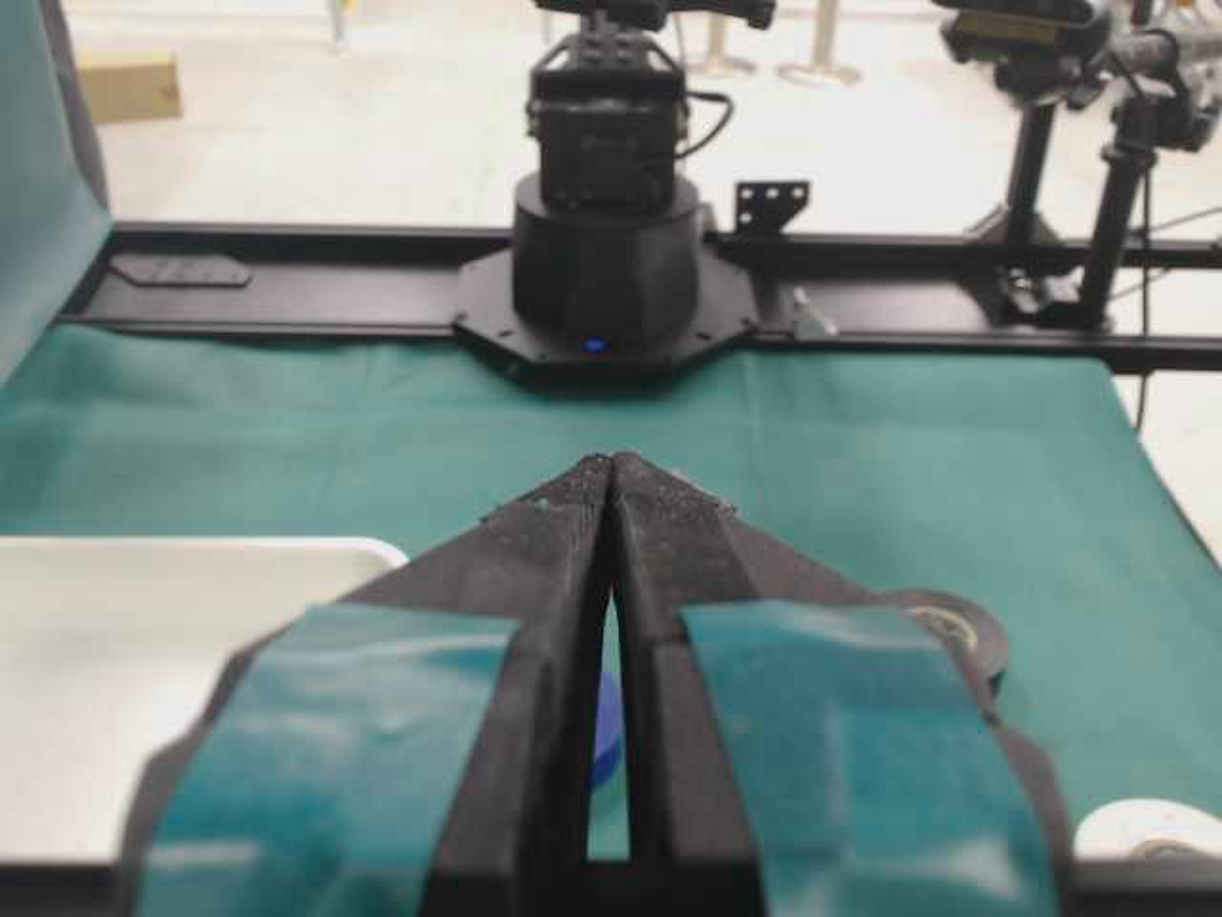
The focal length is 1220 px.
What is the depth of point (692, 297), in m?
0.819
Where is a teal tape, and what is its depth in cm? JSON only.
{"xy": [884, 801], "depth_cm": 7.8}
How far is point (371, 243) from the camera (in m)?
0.962
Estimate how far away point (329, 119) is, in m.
3.675
